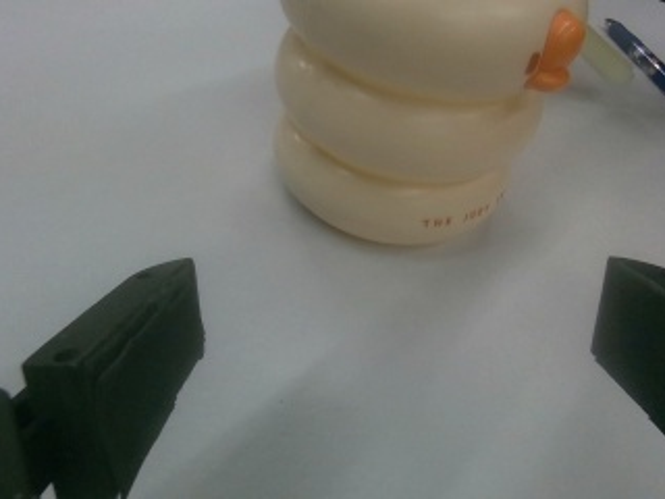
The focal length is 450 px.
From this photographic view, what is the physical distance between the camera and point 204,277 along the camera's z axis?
0.17 metres

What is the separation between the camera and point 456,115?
138 millimetres

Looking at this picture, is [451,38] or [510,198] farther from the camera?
[510,198]

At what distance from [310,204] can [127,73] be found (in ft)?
0.48

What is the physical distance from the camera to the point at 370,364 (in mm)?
152

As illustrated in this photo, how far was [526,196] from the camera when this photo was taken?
220mm

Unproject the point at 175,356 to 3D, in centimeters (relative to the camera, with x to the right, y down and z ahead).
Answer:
(-2.8, 1.9, 8.2)

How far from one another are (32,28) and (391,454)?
11.85 inches

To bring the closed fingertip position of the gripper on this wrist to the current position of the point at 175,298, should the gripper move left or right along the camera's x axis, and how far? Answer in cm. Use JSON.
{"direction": "left", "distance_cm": 4.3}

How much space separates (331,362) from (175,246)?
75 millimetres

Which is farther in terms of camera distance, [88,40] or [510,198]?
[88,40]

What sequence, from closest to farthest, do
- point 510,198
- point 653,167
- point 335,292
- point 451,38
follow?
point 451,38 → point 335,292 → point 510,198 → point 653,167

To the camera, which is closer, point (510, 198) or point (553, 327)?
point (553, 327)

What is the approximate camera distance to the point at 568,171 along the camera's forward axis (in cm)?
23.8

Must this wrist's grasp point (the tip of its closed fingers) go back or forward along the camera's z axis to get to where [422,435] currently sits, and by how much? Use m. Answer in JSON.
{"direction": "forward", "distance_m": 0.025}

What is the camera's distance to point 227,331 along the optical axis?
0.15m

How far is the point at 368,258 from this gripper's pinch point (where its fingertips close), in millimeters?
69

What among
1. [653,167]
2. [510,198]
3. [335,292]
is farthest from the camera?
[653,167]

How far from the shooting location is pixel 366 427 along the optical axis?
13.8cm

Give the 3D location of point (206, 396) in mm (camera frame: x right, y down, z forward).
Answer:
(-38, 45, 139)

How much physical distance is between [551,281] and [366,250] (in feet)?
0.26

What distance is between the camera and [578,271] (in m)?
0.19

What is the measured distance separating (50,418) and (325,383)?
95mm

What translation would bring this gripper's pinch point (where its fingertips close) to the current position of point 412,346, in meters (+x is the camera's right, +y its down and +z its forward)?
(0.013, 0.027, 0.045)

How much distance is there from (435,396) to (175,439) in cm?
8.0

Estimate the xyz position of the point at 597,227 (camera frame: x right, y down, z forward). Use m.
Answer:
(0.128, -0.011, 0.211)

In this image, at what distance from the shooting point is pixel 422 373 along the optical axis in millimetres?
152
